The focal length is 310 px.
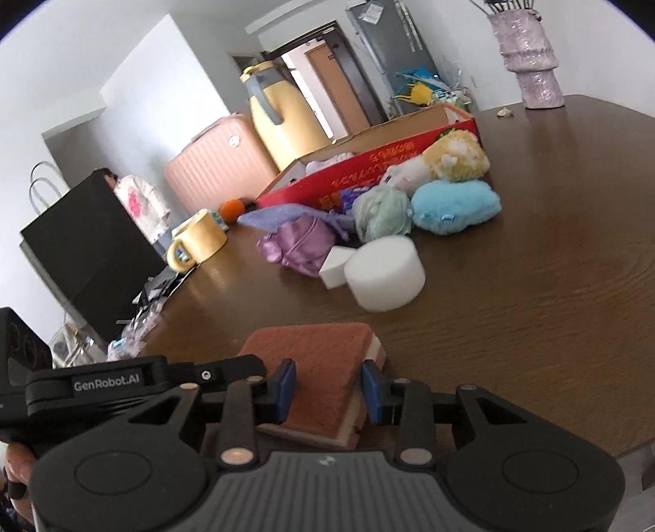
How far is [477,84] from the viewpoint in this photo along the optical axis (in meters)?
1.391

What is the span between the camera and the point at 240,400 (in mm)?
89

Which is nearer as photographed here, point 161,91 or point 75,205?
point 75,205

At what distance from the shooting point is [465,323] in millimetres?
185

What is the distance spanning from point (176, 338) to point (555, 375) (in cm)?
41.3

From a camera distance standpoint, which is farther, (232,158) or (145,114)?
(145,114)

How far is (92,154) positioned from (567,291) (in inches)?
180.18

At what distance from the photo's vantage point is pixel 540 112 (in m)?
0.440

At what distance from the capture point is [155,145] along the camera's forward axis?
271.7 cm

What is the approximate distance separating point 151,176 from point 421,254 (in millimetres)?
3727

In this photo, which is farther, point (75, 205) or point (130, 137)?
point (130, 137)

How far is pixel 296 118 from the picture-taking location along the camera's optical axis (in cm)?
57.6

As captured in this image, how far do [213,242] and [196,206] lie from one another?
0.269 meters

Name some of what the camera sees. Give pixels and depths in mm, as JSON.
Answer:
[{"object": "pink suitcase", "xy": [217, 164], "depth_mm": 694}]

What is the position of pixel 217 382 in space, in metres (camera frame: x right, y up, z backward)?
(-0.061, -0.049, -0.155)

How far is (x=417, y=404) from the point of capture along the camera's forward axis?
86 millimetres

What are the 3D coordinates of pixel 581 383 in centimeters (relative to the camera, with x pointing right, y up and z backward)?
(13.1, -4.7, -11.1)

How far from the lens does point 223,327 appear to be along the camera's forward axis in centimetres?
33.5
